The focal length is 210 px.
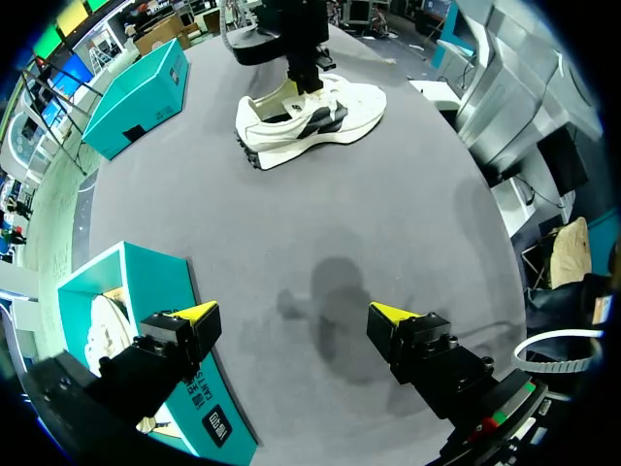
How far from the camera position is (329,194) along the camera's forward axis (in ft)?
1.040

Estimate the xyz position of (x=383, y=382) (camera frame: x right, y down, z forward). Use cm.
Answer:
(12.3, 23.0, 23.7)

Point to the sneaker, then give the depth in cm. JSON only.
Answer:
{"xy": [320, 116], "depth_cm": 27.6}

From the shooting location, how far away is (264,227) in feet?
1.013

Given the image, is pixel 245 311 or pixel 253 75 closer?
pixel 245 311

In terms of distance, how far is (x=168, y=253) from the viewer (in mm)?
305

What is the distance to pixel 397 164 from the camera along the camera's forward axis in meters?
0.327

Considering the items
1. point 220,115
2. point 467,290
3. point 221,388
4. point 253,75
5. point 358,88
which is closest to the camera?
point 221,388

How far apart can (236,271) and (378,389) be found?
29.3cm

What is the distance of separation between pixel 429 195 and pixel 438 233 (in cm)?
6.9

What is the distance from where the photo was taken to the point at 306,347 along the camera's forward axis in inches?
10.26

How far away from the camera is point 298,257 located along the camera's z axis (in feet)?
0.966

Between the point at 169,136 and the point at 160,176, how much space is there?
0.118 metres

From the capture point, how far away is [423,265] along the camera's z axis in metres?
0.280

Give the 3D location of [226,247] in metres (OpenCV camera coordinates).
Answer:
(-0.120, 0.023, 0.304)

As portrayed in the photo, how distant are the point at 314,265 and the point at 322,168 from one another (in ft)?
0.523

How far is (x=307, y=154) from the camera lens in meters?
0.339

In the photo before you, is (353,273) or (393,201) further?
(393,201)
